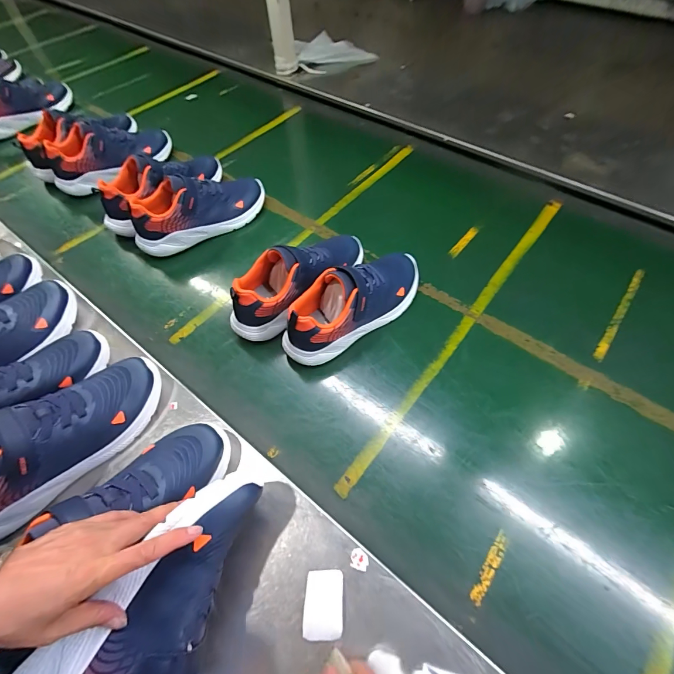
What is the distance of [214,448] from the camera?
1.342ft

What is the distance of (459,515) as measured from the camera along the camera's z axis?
42.0 centimetres

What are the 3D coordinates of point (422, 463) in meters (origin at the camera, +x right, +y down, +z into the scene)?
(0.111, 0.165, 0.453)

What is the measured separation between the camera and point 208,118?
0.959 meters

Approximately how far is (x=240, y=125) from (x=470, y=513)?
1042 mm

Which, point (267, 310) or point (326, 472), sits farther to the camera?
point (267, 310)

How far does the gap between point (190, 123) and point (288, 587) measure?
1097 millimetres

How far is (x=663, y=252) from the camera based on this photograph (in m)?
0.596

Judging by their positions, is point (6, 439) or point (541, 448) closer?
point (6, 439)

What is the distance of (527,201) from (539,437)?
0.479m

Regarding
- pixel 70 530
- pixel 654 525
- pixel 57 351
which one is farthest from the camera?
pixel 57 351

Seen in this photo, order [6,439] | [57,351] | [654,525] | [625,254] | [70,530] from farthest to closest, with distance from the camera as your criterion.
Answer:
[625,254]
[57,351]
[654,525]
[6,439]
[70,530]

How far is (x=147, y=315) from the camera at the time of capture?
59.5 cm

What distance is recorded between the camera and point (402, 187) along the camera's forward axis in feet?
2.515

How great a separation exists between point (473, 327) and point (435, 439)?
7.73 inches

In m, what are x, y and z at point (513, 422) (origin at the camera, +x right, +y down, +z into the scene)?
(0.241, 0.116, 0.473)

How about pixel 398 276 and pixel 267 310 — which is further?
pixel 398 276

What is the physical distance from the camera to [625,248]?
0.614 metres

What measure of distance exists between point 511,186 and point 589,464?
53.7 centimetres

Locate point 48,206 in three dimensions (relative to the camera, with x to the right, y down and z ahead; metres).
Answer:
(-0.649, -0.296, 0.788)

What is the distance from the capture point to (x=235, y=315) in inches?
20.19

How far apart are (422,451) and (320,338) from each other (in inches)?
8.02

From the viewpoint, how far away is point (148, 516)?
0.316m
